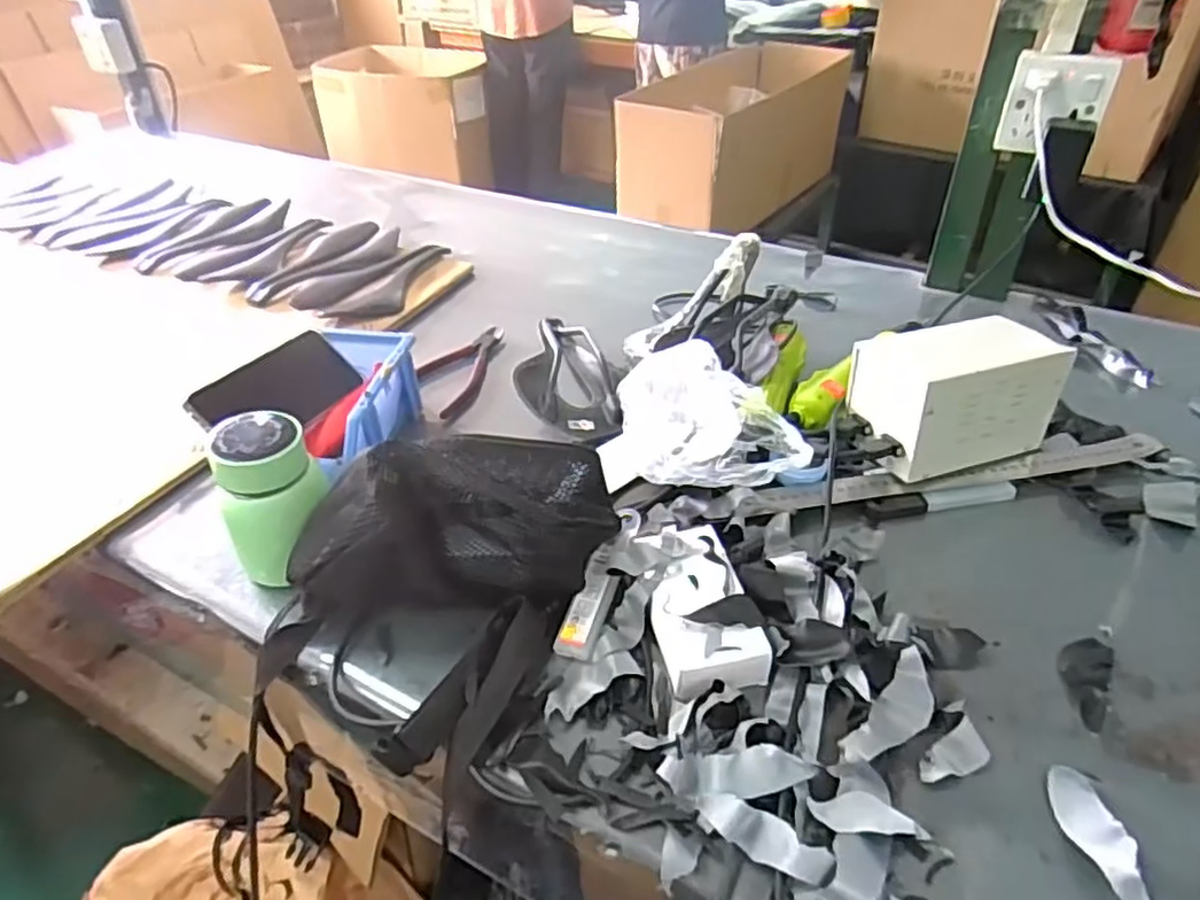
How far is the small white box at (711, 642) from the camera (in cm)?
51.0
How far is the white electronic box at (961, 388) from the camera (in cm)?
64.2
